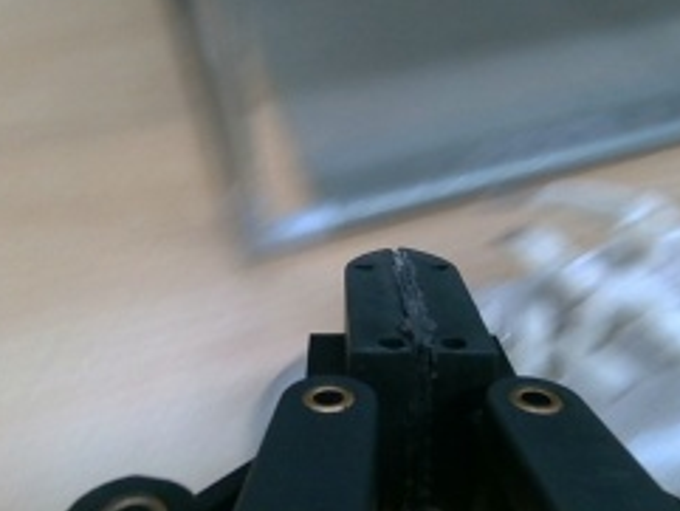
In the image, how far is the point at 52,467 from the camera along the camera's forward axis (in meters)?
0.167

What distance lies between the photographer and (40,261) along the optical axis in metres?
0.205

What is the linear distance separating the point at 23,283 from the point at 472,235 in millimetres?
152

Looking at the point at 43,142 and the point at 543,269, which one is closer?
the point at 543,269

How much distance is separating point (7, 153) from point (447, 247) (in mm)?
168

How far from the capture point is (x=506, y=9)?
29.2cm

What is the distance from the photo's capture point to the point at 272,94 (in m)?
0.253

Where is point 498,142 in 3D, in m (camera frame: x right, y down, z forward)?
(0.062, -0.044, 0.241)

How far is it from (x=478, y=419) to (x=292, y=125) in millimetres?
186

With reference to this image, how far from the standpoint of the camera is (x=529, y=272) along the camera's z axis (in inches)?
8.23

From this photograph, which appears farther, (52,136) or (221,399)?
(52,136)

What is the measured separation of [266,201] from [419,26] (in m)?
0.123

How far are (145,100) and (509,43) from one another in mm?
161

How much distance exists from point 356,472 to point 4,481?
14.6cm

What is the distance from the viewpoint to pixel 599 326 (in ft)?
0.645

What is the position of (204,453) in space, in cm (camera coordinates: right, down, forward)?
(-3.8, 5.5, 17.1)

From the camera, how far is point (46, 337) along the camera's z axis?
0.189 m

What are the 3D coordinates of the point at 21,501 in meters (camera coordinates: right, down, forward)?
(-0.085, 0.066, 0.161)

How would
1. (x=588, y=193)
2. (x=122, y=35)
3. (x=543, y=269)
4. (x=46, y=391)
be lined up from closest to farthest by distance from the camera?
(x=46, y=391), (x=543, y=269), (x=588, y=193), (x=122, y=35)

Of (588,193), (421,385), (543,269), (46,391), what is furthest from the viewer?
(588,193)

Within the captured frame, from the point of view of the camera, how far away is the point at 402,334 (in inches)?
3.20

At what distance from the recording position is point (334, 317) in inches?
7.75

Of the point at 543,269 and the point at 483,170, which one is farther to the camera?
the point at 483,170
